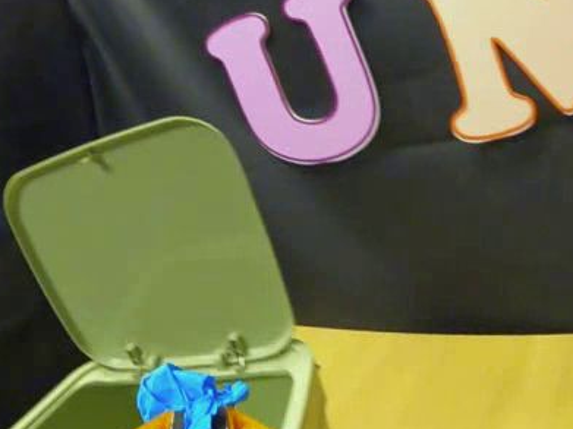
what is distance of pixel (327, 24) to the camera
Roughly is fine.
approx. 0.71 metres
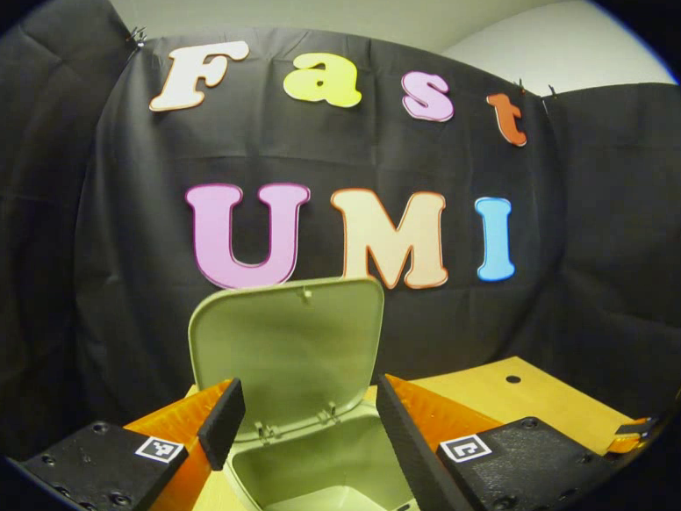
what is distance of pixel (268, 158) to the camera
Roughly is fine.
approx. 0.63 metres
